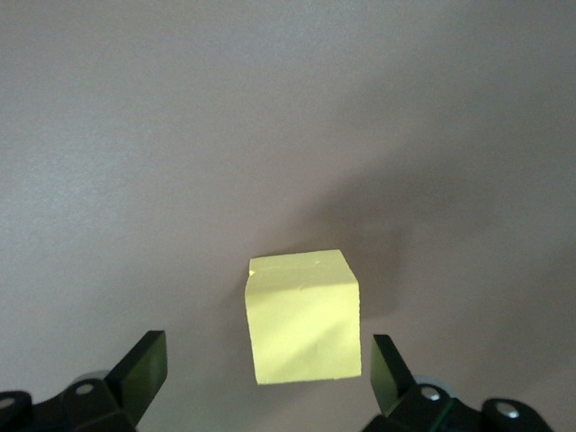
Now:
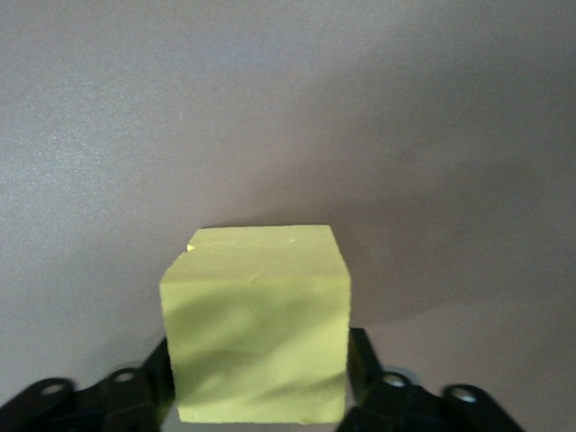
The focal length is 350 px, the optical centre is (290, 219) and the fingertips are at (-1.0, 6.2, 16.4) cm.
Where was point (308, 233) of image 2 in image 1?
[326, 256]
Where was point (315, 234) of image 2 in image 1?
[331, 256]
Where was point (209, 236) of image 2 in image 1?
[260, 263]
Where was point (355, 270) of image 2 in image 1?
[359, 278]
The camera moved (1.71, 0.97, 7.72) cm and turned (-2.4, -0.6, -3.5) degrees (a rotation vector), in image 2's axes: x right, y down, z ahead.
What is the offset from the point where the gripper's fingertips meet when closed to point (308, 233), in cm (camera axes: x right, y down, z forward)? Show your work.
Match in image 1: (326, 256)
Lens distortion: small
With the camera's turn undone = (326, 256) rotated by (2.4, 0.6, 3.5) degrees = (328, 244)
Disparity in x = 328 - 308 = 20 px
Pixels from centre = 328 - 290 = 38 px
Depth = (focal length * move right - pixels from centre * move ahead) / disparity = (350 * 1.71 - 38 * 7.72) / 20 = (598.5 - 293.36) / 20 = 305.14 / 20 = 15.3 cm
Right of the camera = (x - centre x) * depth / focal length = (308 - 290) * 15.3 / 350 = 0.8 cm
Down from the camera = (y - centre y) * depth / focal length = (233 - 219) * 15.3 / 350 = 0.6 cm
Offset = (right, down, depth) - fingertips = (0.8, 0.6, 15.3) - (-1.0, 6.2, 16.4) = (1.8, -5.6, -1.1) cm
If I closed now, would that point be between the fingertips? no
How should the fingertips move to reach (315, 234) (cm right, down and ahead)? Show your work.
Match in image 1: (331, 256)
Lens distortion: small
With the camera's turn undone = (331, 256) rotated by (2.4, 0.6, 3.5) degrees = (333, 244)
Disparity in x = 333 - 315 = 18 px
Pixels from centre = 333 - 290 = 43 px
Depth = (focal length * move right - pixels from centre * move ahead) / disparity = (350 * 1.71 - 43 * 7.72) / 18 = (598.5 - 331.96) / 18 = 266.54 / 18 = 14.8 cm
Right of the camera = (x - centre x) * depth / focal length = (315 - 290) * 14.8 / 350 = 1.1 cm
Down from the camera = (y - centre y) * depth / focal length = (234 - 219) * 14.8 / 350 = 0.6 cm
Offset = (right, down, depth) - fingertips = (1.1, 0.6, 14.8) - (-1.0, 6.2, 16.4) = (2.1, -5.6, -1.6) cm
If I closed now, would that point be between the fingertips? no
